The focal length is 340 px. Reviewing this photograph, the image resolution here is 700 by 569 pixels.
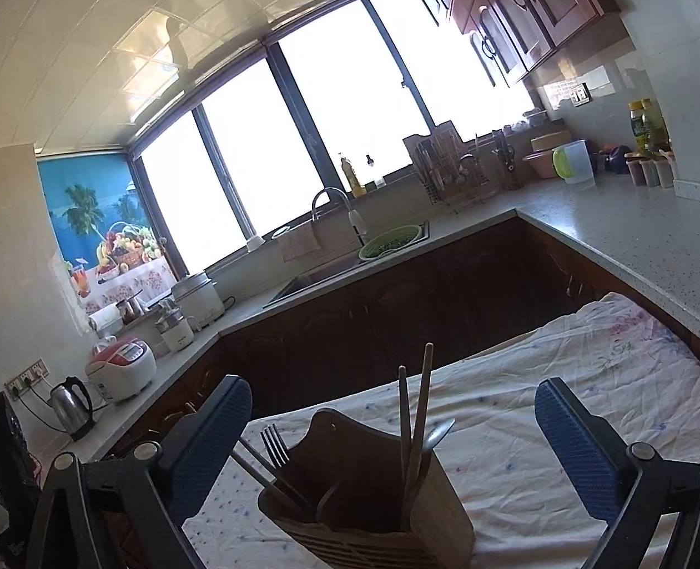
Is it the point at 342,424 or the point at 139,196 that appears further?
the point at 139,196

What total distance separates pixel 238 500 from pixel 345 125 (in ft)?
6.212

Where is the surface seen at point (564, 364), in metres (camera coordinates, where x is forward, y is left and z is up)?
(0.392, -0.289, -0.112)

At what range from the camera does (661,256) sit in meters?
0.372

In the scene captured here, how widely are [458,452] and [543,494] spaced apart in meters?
0.128

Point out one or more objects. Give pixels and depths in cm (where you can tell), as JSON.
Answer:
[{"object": "fork", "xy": [276, 446], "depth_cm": 29.1}, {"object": "holder", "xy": [373, 504], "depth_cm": 23.4}, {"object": "grey counter", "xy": [661, 243], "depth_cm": 39.9}, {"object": "spoon", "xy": [439, 433]}, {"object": "kettle", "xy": [71, 407]}]

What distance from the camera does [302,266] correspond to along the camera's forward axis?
1.950 m

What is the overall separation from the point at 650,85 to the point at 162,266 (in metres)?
2.821

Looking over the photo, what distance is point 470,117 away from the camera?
166.7cm

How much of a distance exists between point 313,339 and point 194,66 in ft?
6.221

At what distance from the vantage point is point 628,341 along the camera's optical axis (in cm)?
34.6

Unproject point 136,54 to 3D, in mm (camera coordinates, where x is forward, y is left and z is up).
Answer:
(1221, 1165, 1171)

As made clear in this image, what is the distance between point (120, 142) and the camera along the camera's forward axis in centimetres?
202.7

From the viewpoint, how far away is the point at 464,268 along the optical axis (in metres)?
1.229

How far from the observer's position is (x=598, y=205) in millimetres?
719

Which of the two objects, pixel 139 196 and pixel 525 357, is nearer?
pixel 525 357

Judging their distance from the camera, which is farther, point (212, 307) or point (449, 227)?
point (212, 307)

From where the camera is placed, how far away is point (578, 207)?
30.69 inches
